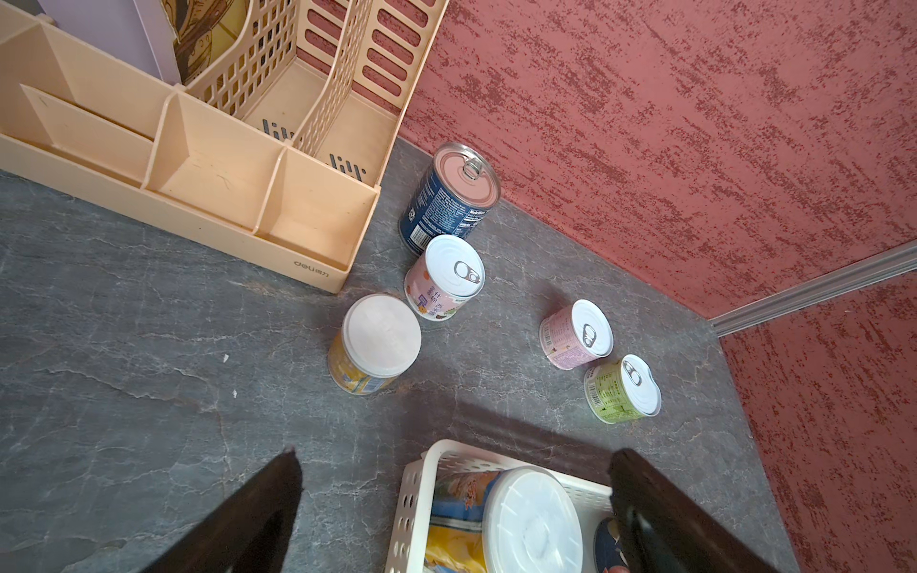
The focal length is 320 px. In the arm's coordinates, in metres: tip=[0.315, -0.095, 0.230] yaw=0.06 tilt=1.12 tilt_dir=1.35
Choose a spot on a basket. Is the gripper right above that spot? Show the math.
Basket: at (450, 456)
Where the gripper would land: (317, 492)
Error right in the image ~ 0.075 m
Error up in the image ~ 0.021 m
Image right, in the arm's axes = (cos(yaw), sin(yaw)) = (cos(0.06), sin(0.06)) = (0.998, 0.060)
Image up, in the arm's axes = (-sin(yaw), cos(yaw)) = (-0.060, 0.998)
Move = error right * image right + error up * image up = 0.075 * (0.998, 0.060) + 0.021 * (-0.060, 0.998) = (0.074, 0.025) m
Target = tip + move = (0.315, -0.095) + (0.074, 0.025) = (0.389, -0.070) m
Distance to move = sqrt(0.074**2 + 0.025**2) = 0.078 m
Lined up (within 0.02 m)? 0.078 >= 0.02, so no
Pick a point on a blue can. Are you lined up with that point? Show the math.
Blue can: at (456, 196)
Where the gripper would land: (317, 492)
Error right in the image ~ 0.064 m
Error up in the image ~ 0.245 m
Image right, in the arm's axes = (cos(yaw), sin(yaw)) = (cos(0.06), sin(0.06)) = (0.998, 0.060)
Image up, in the arm's axes = (-sin(yaw), cos(yaw)) = (-0.060, 0.998)
Move = error right * image right + error up * image up = 0.064 * (0.998, 0.060) + 0.245 * (-0.060, 0.998) = (0.049, 0.248) m
Target = tip + move = (0.315, -0.095) + (0.049, 0.248) = (0.364, 0.153) m
Distance to move = sqrt(0.049**2 + 0.248**2) = 0.253 m
Lined up (within 0.02 m)? 0.253 >= 0.02, so no
